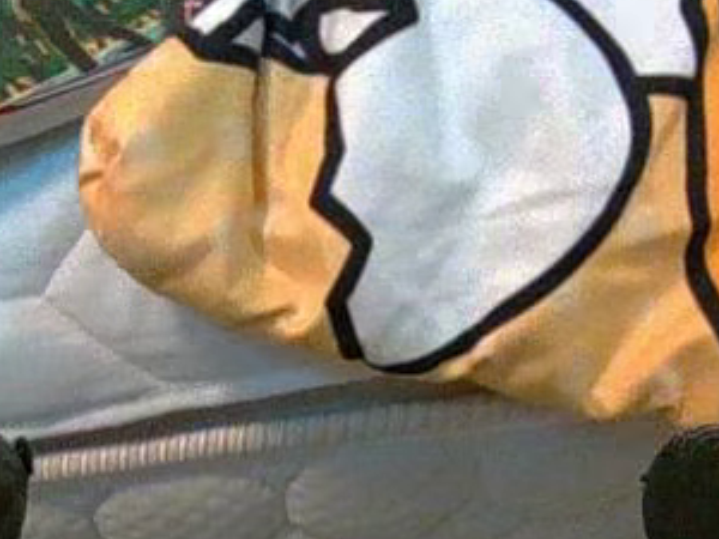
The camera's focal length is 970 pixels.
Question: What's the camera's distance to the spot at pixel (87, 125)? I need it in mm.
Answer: 259

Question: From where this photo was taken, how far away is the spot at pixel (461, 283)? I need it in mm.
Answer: 266

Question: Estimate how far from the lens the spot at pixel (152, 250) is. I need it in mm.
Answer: 256

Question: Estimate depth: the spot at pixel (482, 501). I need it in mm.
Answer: 351

